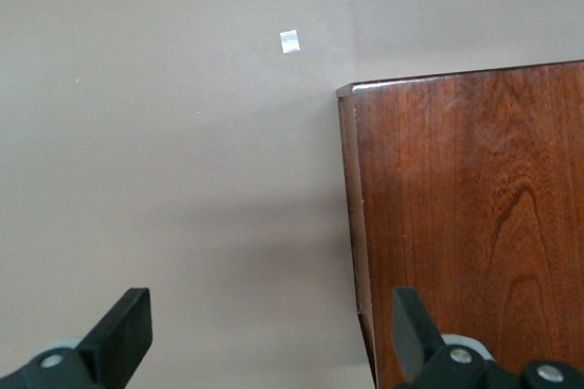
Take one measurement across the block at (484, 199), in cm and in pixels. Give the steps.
Physical size ≈ 27.3 cm
Edges: (480, 71), (490, 349)
Size in pixels = √((490 - 480)² + (349 - 71)²) = 278 px
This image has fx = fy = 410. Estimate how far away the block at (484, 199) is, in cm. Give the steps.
Depth = focal length · physical size / size in pixels = 410 · 27.3 / 278 = 40.3 cm
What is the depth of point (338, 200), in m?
0.606
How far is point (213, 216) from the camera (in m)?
0.611
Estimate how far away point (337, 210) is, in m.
0.607
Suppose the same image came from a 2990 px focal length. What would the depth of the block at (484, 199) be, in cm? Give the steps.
Depth = focal length · physical size / size in pixels = 2990 · 27.3 / 278 = 293.6 cm
